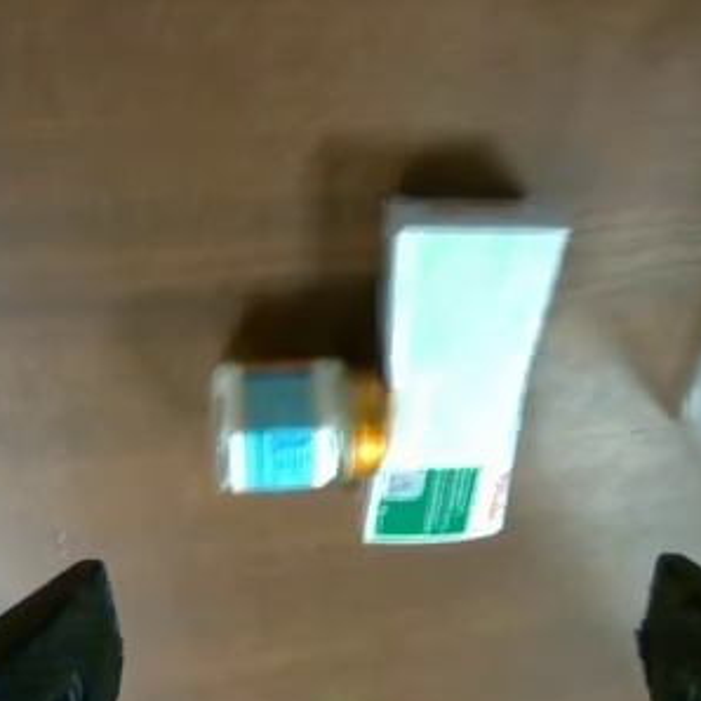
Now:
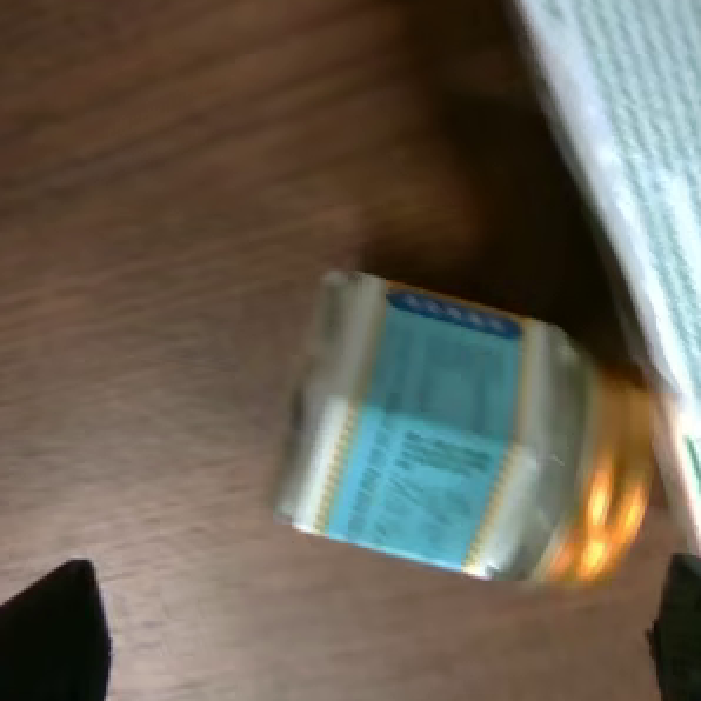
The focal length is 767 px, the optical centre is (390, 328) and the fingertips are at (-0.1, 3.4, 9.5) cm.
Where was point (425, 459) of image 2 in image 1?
[277, 449]
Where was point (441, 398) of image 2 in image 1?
[280, 416]
